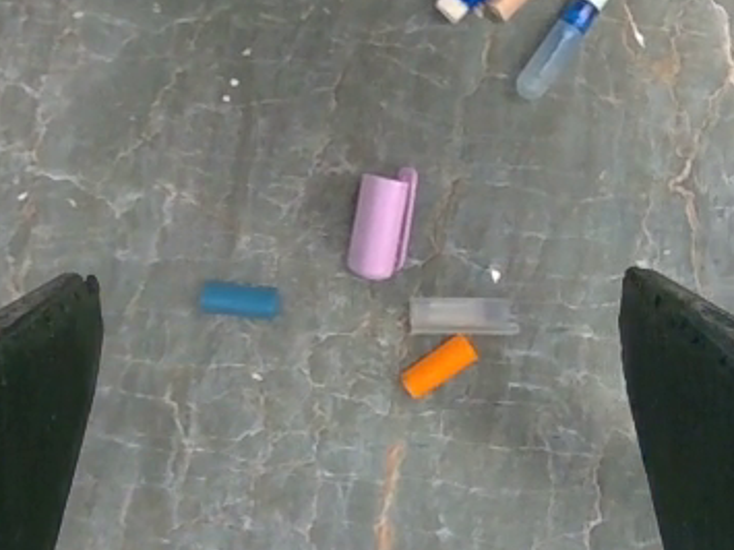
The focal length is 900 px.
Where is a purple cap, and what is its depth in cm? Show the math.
Pixel: (387, 195)
Opposite edges: (372, 280), (389, 178)
Size in pixels = sqrt((389 - 372)^2 + (280 - 178)^2) = 103 px
Actual size ≈ 4.0 cm
Depth = focal length * actual size / size in pixels = 900 * 4.0 / 103 = 35.0 cm
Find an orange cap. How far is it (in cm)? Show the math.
Pixel: (447, 360)
Opposite edges: (404, 388), (470, 345)
Size in pixels = sqrt((470 - 404)^2 + (388 - 345)^2) = 79 px
Actual size ≈ 3.1 cm
Depth = focal length * actual size / size in pixels = 900 * 3.1 / 79 = 35.3 cm
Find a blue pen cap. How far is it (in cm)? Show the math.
Pixel: (228, 298)
Opposite edges: (201, 296), (280, 304)
Size in pixels = sqrt((280 - 201)^2 + (304 - 296)^2) = 79 px
Actual size ≈ 3.2 cm
Depth = focal length * actual size / size in pixels = 900 * 3.2 / 79 = 36.5 cm
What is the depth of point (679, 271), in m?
0.36
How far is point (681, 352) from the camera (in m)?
0.12
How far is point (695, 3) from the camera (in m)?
0.35
